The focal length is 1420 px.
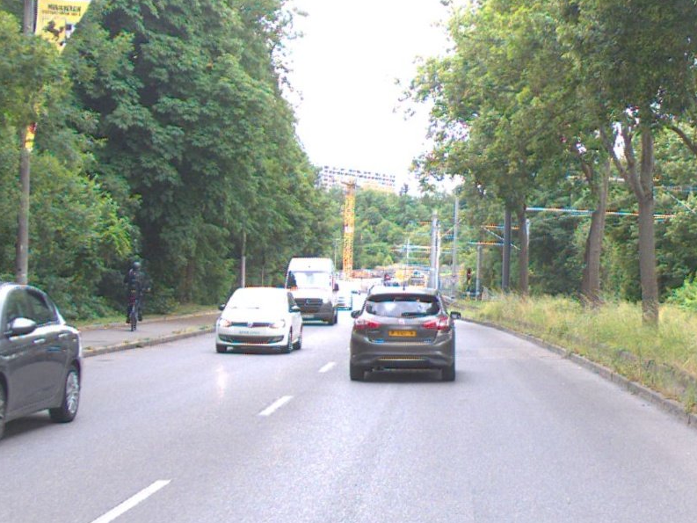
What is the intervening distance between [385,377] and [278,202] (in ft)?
158

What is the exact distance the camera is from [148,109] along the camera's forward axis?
161ft

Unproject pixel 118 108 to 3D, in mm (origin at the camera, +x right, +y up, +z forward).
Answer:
(-7760, 4965, 49875)

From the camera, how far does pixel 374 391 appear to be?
20914 millimetres

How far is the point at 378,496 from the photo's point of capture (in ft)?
34.4

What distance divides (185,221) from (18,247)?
663 inches

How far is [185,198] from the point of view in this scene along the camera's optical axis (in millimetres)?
51842

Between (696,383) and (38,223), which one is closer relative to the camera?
(696,383)

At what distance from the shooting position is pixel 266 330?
107 ft

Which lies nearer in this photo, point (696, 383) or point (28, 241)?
point (696, 383)

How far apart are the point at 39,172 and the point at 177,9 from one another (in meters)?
13.1

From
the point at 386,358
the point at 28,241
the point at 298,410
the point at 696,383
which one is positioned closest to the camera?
the point at 696,383

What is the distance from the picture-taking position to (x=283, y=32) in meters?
62.8

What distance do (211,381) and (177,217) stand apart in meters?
29.1

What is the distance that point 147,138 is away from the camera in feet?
167

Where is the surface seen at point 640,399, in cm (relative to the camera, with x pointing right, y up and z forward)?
(405, -183, 1945)

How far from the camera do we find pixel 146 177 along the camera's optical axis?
49.3 m

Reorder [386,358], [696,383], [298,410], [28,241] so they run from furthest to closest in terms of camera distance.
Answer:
1. [28,241]
2. [386,358]
3. [298,410]
4. [696,383]

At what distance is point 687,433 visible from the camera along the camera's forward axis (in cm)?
1481

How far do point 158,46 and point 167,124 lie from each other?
2601mm

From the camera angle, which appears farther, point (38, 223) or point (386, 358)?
point (38, 223)

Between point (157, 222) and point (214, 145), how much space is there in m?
4.16

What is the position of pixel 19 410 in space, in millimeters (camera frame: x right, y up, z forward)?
(-3138, -1366, 14156)
